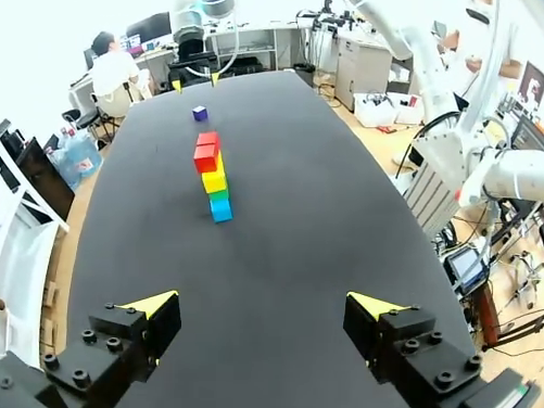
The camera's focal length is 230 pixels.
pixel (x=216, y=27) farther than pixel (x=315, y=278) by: 1.73m
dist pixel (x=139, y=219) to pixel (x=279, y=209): 0.27m
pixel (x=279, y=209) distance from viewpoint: 0.40m
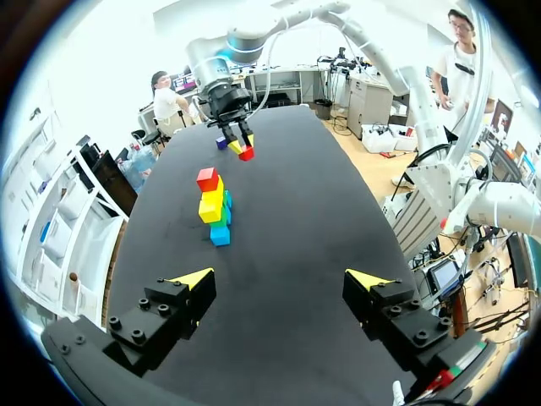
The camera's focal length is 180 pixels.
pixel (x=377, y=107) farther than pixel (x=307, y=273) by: 1.26m
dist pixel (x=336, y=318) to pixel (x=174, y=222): 0.40m
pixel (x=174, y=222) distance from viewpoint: 0.39m
